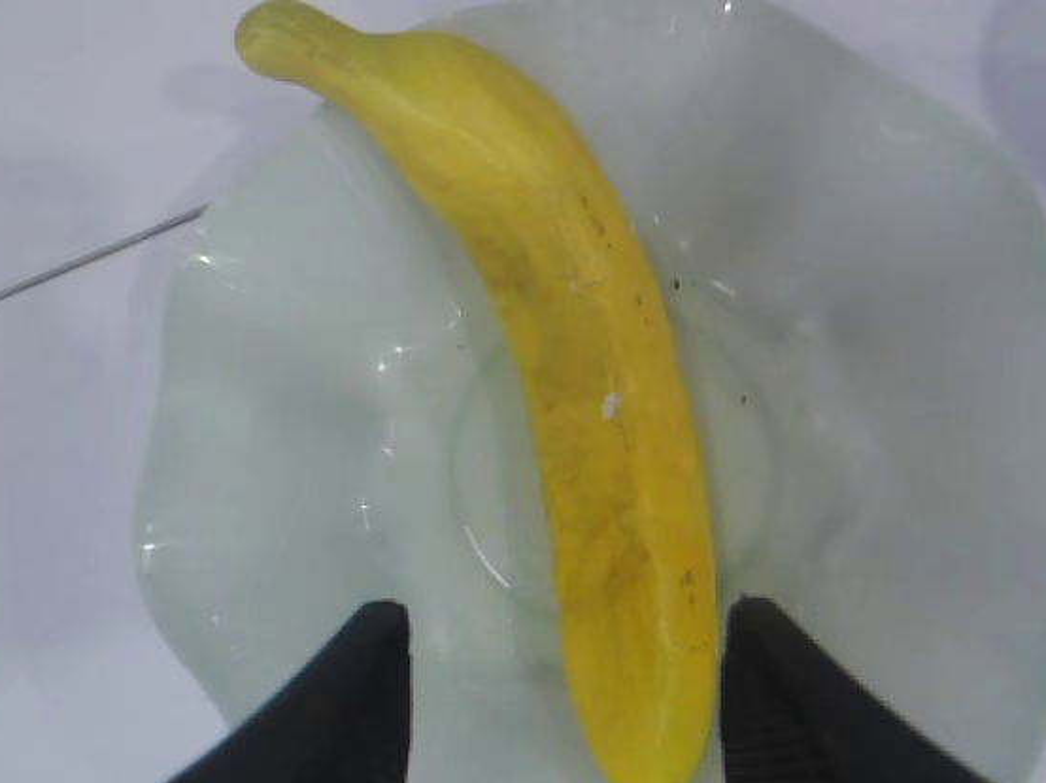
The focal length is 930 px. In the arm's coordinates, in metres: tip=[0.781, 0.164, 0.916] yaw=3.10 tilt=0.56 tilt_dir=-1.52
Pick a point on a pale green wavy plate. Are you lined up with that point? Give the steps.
Pale green wavy plate: at (926, 378)
Going straight down, the gripper lands at: (584, 638)
Gap right in the image ~ 0.090 m
Gap up in the image ~ 0.067 m
Image right, in the arm's axes = (cos(yaw), sin(yaw)) = (cos(3.10), sin(3.10)) = (-0.999, 0.042)
Image up, in the arm's axes = (-sin(yaw), cos(yaw)) = (-0.042, -0.999)
Move = gap right * image right + gap up * image up = 0.090 * (-0.999, 0.042) + 0.067 * (-0.042, -0.999) = (-0.093, -0.063) m
New position = tip + move = (0.781, 0.164) + (-0.093, -0.063) = (0.688, 0.101) m
Length of the move = sqrt((-0.093)**2 + (-0.063)**2) = 0.112 m
Lined up (within 0.02 m)? 0.112 >= 0.02, so no
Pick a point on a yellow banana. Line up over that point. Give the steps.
Yellow banana: at (605, 417)
Going straight down, the gripper lands at: (584, 638)
Gap right in the image ~ 0.006 m
Gap up in the image ~ 0.050 m
Image right, in the arm's axes = (cos(yaw), sin(yaw)) = (cos(3.10), sin(3.10)) = (-0.999, 0.042)
Image up, in the arm's axes = (-sin(yaw), cos(yaw)) = (-0.042, -0.999)
Move = gap right * image right + gap up * image up = 0.006 * (-0.999, 0.042) + 0.050 * (-0.042, -0.999) = (-0.008, -0.050) m
New position = tip + move = (0.781, 0.164) + (-0.008, -0.050) = (0.773, 0.114) m
Length of the move = sqrt((-0.008)**2 + (-0.050)**2) = 0.051 m
Lined up before moving (within 0.02 m)? 0.051 >= 0.02, so no
